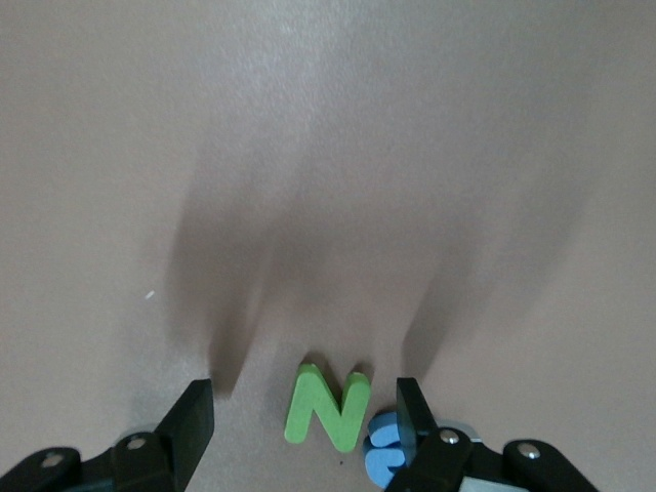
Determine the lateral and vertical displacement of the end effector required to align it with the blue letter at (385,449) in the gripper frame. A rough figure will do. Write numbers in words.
three centimetres to the right, two centimetres down

